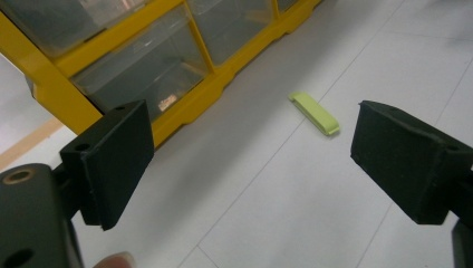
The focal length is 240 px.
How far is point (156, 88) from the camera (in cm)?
24.2
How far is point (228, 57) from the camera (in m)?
0.288
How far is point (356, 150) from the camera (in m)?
0.096
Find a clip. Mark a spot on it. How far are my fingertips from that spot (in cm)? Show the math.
Where the fingertips would meet: at (247, 123), depth ≈ 10.8 cm
Clip: at (316, 112), depth ≈ 21.8 cm
Ahead = object depth - fingertip depth = 21.8 - 10.8 = 11.0 cm
Right of the fingertips ≈ 6.7 cm
Down from the fingertips ≈ -1.5 cm
Straight-line distance = sqrt(ahead^2 + right^2 + down^2) = sqrt(11.0^2 + 6.7^2 + (-1.5)^2) = 13.0 cm
